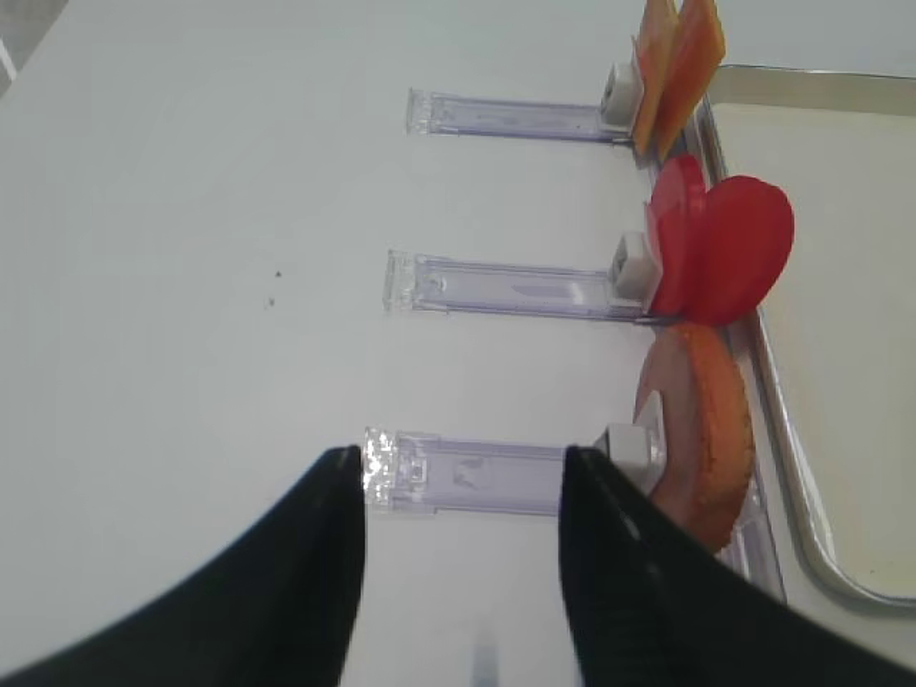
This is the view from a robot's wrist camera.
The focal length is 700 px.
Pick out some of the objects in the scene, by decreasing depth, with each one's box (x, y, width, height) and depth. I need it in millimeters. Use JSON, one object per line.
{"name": "clear plastic rail", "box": [406, 89, 225, 56], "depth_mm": 489}
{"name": "orange rectangular block", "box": [633, 0, 45, 155], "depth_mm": 437}
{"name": "orange rectangular block", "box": [654, 0, 72, 159], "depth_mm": 409}
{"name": "clear plastic rail", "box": [384, 250, 284, 75], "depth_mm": 400}
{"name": "beige tray", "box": [687, 66, 229, 539], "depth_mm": 385}
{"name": "white plastic block", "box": [611, 232, 49, 70], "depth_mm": 369}
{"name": "clear plastic rail", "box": [362, 428, 422, 172], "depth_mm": 333}
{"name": "brown round disc", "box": [634, 323, 120, 228], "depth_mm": 245}

